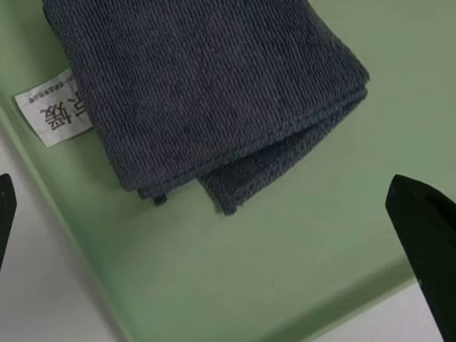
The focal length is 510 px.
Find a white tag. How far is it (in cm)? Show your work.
Location: (55, 110)
Edge pixels: (42, 84), (69, 138)
Apparent size = √((69 - 42)² + (138 - 84)²) = 60 px
Real size ≈ 2.5 cm
Distance from the camera = focal length × real size / apparent size = 510 × 2.5 / 60 = 21.2 cm
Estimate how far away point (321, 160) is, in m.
0.22
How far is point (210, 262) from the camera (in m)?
0.22
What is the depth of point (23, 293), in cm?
22.1
